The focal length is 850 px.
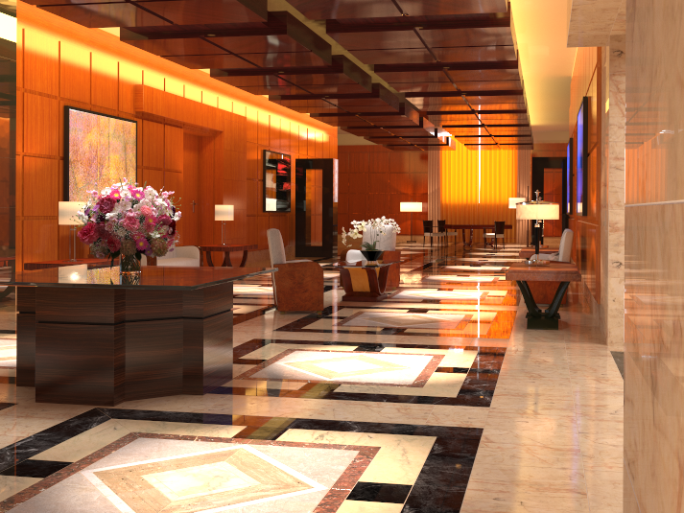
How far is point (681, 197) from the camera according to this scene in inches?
45.3

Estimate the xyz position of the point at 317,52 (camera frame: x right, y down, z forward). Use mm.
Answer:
(-338, -2767, 11415)

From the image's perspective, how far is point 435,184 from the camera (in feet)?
106

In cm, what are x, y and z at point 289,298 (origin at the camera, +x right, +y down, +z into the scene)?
(-59, 47, 964)

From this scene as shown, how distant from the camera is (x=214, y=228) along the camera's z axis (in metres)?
17.0

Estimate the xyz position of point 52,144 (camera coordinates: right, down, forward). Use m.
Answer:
(-3.82, -1.49, 11.37)

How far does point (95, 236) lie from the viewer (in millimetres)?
5626

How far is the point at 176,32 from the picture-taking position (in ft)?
34.2

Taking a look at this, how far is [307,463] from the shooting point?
402 cm

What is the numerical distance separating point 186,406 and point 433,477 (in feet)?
6.34

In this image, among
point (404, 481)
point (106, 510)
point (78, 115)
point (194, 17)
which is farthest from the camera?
point (78, 115)

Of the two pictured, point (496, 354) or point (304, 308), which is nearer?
point (496, 354)

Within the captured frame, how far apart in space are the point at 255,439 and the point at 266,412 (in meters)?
0.58

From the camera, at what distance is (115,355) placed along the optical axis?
520 centimetres

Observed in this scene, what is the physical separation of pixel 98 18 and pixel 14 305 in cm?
369

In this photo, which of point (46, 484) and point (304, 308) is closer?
point (46, 484)

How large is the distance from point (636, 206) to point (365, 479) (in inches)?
93.2

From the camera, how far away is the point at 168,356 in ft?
17.9

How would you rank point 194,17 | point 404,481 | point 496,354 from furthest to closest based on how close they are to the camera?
point 194,17 → point 496,354 → point 404,481

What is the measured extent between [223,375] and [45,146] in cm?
660

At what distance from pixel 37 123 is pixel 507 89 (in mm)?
7618

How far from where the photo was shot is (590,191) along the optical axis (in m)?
9.46

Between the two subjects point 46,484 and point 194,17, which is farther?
point 194,17
